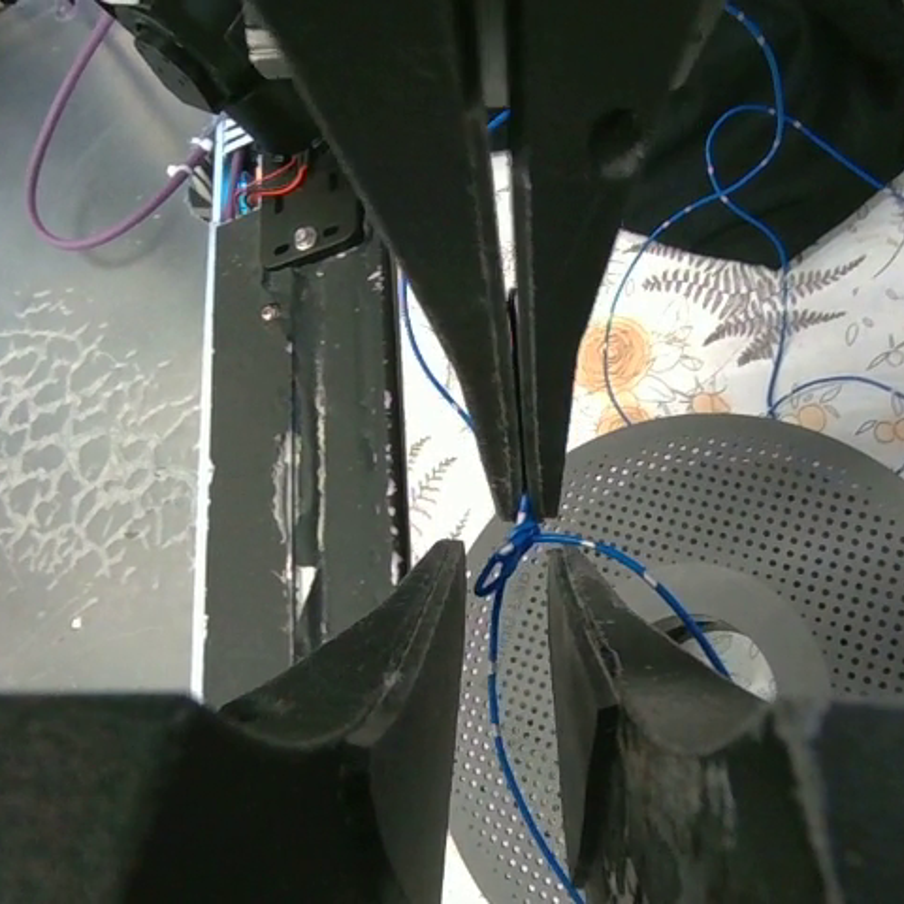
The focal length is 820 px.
<question>The black perforated disc spool seen at (727, 490), left or right of the fingertips, and how much?</question>
<answer>0.077 meters right</answer>
<question>What is the projected distance from the fingertips to the black perforated disc spool seen at (727, 490) along the approach direction?</question>
<answer>0.094 meters</answer>
